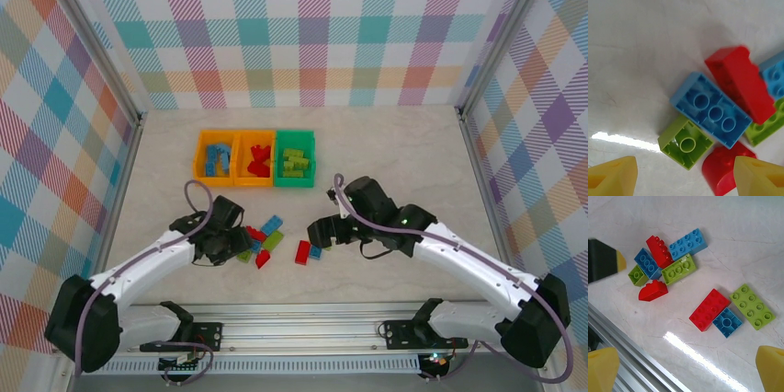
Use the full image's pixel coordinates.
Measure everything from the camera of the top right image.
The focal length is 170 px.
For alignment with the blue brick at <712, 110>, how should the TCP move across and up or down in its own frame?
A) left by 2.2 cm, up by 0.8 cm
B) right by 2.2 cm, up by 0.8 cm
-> B)
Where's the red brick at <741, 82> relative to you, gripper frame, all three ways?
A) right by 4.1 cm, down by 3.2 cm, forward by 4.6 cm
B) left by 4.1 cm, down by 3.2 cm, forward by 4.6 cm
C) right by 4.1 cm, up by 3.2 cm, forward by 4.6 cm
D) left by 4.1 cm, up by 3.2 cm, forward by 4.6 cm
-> C)
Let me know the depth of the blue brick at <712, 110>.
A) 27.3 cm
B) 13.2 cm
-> B)
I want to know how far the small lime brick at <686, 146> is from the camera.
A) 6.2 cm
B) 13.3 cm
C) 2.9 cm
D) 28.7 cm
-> B)
